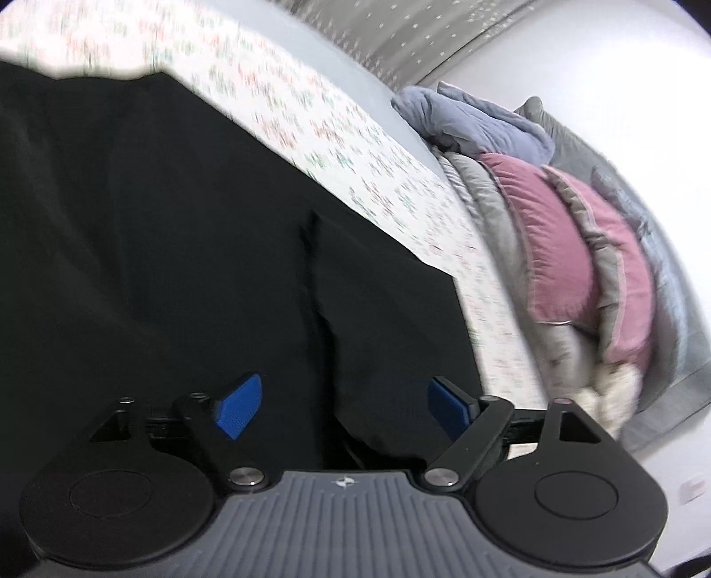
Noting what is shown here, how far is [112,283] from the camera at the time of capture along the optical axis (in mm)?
115

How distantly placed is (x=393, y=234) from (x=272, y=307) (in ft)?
0.65

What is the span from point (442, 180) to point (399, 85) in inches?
64.13

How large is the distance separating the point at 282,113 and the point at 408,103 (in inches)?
32.43

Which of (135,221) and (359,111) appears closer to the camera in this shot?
(135,221)

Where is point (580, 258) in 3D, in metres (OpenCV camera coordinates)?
(0.471, -0.094, 0.542)

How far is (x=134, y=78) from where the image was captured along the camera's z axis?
0.15 metres

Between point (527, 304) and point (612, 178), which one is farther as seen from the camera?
point (612, 178)

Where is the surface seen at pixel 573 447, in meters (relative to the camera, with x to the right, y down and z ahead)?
(0.055, 0.034, 0.061)

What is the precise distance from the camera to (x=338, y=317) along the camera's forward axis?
20.3 centimetres

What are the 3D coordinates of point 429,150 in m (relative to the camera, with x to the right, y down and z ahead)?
(0.252, -0.463, 0.901)

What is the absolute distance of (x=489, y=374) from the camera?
14.11 inches

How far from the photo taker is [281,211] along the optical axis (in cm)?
21.4

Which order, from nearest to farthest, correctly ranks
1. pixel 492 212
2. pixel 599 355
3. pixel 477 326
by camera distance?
pixel 477 326, pixel 599 355, pixel 492 212

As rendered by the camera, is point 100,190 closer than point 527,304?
Yes

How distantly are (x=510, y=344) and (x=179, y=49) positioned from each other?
597 millimetres

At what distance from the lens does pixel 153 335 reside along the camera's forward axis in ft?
0.40

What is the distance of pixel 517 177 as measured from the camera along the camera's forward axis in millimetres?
732

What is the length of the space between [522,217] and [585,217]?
154 millimetres

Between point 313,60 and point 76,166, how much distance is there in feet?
2.00

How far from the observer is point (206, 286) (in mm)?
151

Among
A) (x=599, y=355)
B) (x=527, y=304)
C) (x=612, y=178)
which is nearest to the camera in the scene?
(x=599, y=355)

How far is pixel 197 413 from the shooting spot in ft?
0.28
